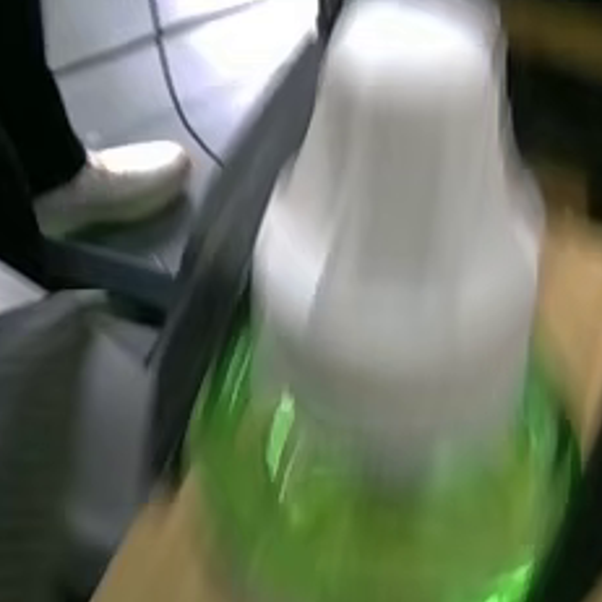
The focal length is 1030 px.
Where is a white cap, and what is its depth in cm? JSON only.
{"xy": [400, 238], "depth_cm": 8.9}
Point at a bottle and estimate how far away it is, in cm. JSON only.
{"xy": [381, 444], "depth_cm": 10.3}
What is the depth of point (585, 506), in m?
0.11
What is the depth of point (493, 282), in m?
0.09
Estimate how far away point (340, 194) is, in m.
0.09
